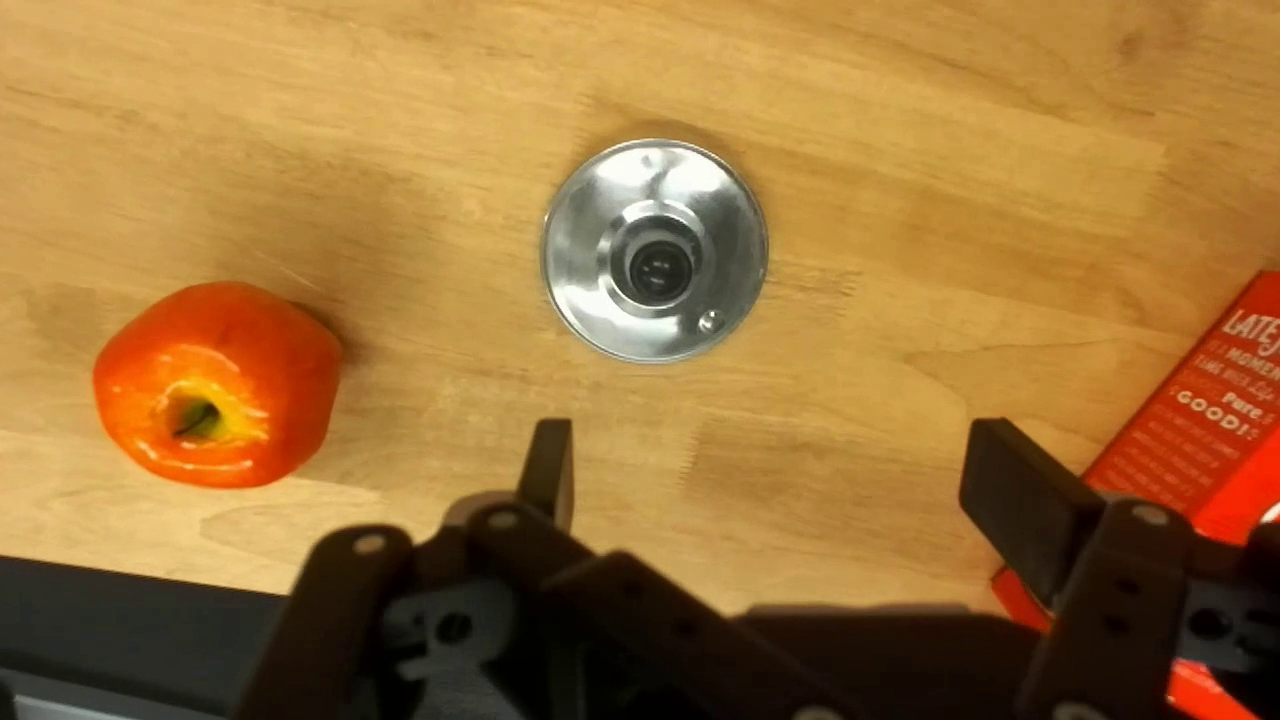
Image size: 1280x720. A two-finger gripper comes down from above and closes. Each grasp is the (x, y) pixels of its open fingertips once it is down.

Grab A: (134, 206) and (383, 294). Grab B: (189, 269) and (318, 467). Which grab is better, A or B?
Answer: B

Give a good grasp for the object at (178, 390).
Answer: [[140, 290], [323, 463]]

